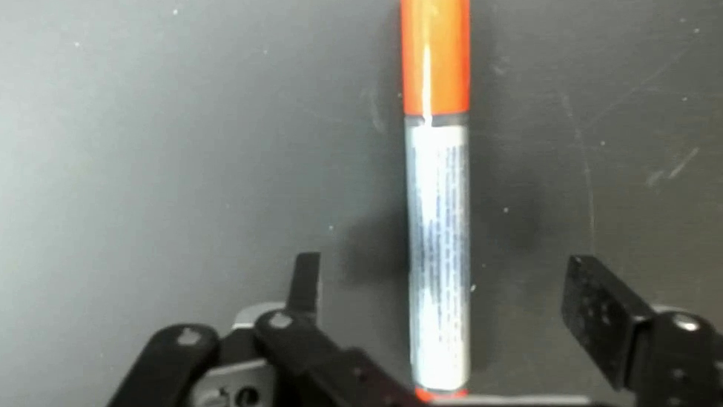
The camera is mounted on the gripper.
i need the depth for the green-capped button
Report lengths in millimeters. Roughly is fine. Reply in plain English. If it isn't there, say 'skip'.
skip
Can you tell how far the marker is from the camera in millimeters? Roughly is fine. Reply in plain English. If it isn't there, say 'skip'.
The marker is at a depth of 156 millimeters.
